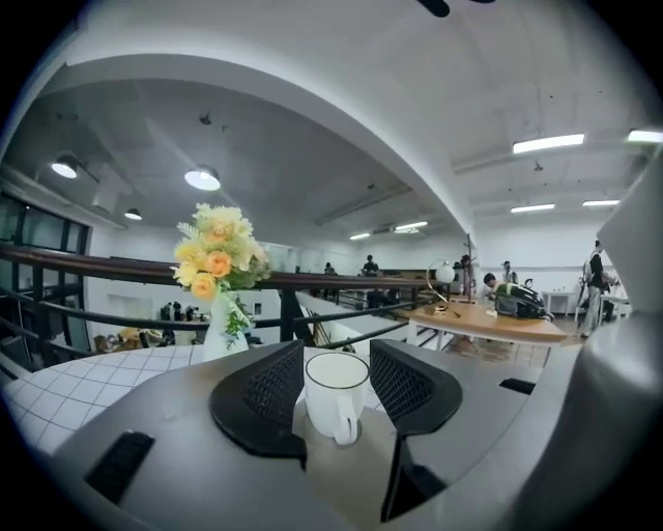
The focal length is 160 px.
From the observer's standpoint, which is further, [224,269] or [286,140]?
[286,140]

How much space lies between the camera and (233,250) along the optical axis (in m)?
0.216

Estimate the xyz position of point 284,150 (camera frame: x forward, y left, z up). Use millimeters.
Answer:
(2429, 941, 2082)

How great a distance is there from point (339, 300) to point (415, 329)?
3.382m

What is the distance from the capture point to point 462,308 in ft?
3.603

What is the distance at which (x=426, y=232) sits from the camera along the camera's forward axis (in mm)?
5001

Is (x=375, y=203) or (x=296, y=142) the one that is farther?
(x=375, y=203)

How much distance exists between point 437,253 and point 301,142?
4.930 meters

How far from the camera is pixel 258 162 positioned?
2.648 m

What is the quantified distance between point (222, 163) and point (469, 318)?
4384mm

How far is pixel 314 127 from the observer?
1.947m

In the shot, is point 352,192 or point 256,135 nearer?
point 256,135

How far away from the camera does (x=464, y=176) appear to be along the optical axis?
2.637m

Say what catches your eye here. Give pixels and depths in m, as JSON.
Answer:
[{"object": "cup", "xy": [335, 396], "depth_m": 0.128}]

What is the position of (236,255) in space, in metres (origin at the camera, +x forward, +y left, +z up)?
(0.220, 0.153, 0.014)

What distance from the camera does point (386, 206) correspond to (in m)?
4.347

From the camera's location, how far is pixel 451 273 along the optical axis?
0.943 m

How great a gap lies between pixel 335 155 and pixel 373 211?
2467 mm
